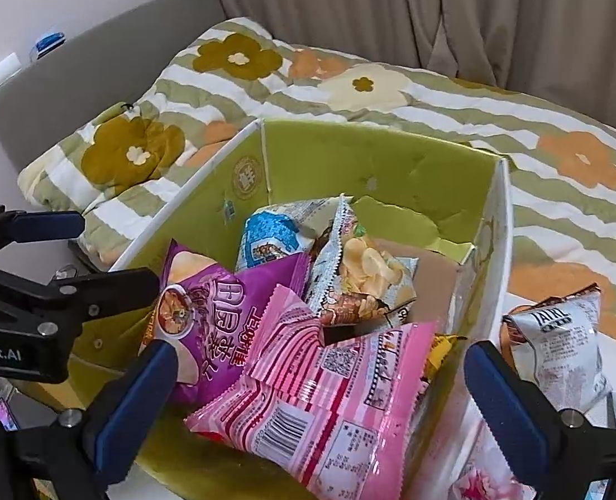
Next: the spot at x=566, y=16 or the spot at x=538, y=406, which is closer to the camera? the spot at x=538, y=406
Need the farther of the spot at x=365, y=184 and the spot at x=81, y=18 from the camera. the spot at x=81, y=18
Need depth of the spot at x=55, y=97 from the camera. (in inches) 28.8 inches
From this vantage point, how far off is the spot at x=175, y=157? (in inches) 30.3 inches
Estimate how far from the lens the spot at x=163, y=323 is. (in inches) 7.5 inches
